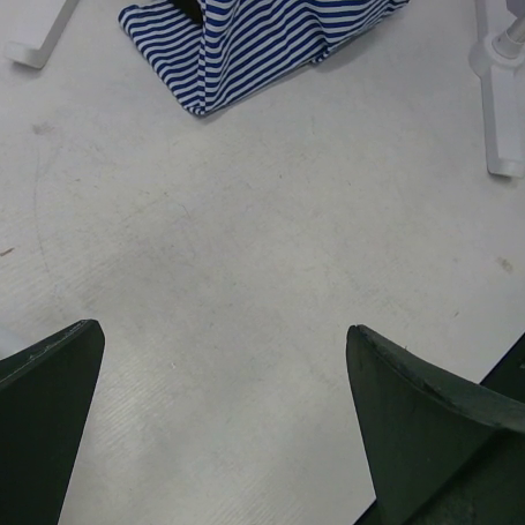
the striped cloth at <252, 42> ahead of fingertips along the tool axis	0.376 metres.
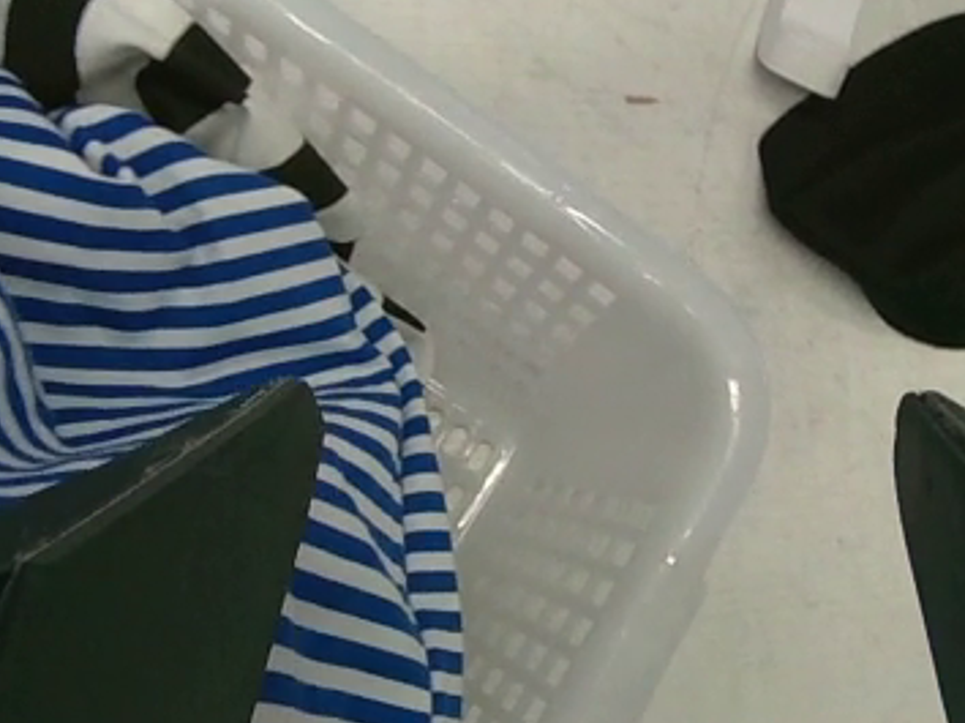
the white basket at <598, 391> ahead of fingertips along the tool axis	0.081 metres.
